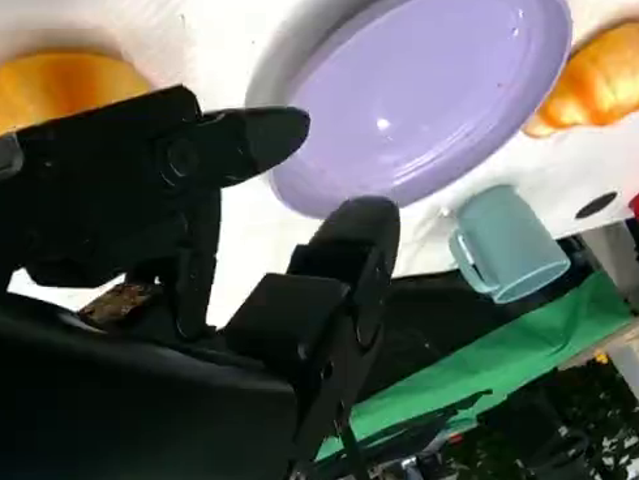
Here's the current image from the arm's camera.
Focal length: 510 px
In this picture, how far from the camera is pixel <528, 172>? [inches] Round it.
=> The camera is separated from pixel <528, 172> by 20 inches.
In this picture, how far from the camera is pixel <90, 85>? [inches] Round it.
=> The camera is separated from pixel <90, 85> by 8 inches.
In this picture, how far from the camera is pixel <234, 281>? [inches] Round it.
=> The camera is separated from pixel <234, 281> by 18 inches.
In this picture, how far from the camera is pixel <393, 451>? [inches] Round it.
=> The camera is separated from pixel <393, 451> by 50 inches.
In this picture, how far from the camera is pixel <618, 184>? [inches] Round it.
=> The camera is separated from pixel <618, 184> by 25 inches.
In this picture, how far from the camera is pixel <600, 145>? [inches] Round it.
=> The camera is separated from pixel <600, 145> by 20 inches.
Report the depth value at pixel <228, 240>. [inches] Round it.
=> Pixel <228, 240> sits 16 inches from the camera.
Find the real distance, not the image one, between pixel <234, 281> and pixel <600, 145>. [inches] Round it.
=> The 3D distance between pixel <234, 281> and pixel <600, 145> comes to 15 inches.
